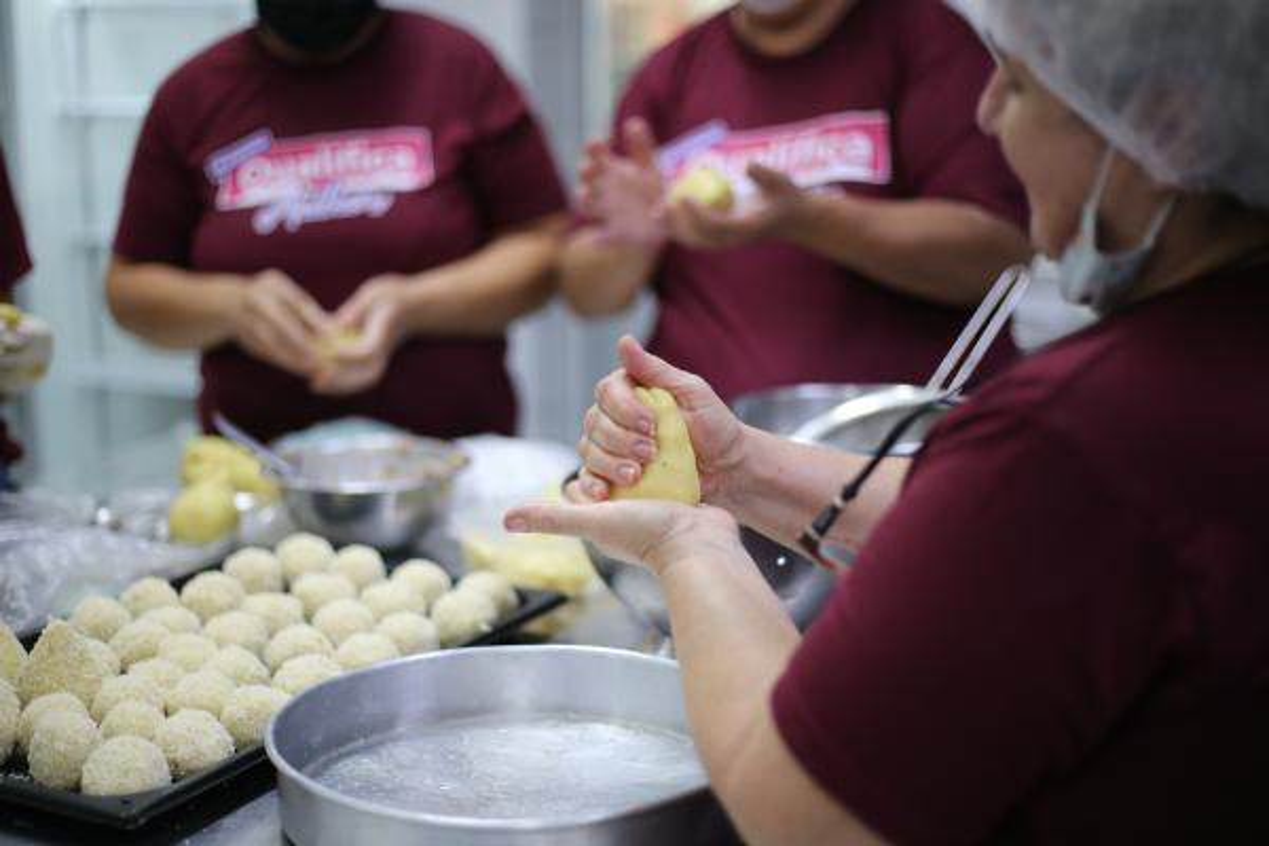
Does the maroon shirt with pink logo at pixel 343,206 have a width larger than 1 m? no
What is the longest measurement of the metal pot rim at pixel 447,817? 0.3 m
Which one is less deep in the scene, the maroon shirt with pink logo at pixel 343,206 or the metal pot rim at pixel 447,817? the metal pot rim
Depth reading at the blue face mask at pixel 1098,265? 1.5 m
